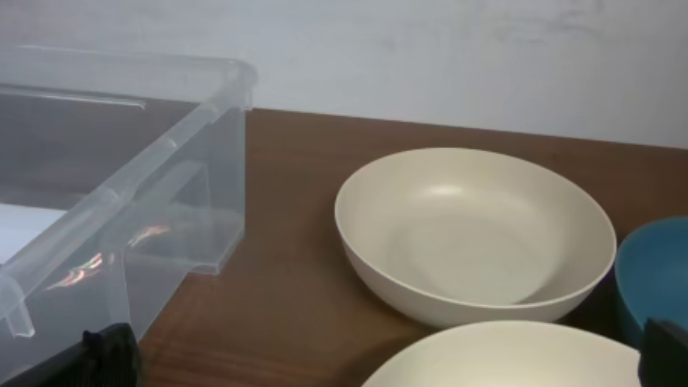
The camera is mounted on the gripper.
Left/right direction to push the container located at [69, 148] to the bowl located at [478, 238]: right.
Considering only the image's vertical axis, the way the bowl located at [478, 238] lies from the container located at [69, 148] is down.
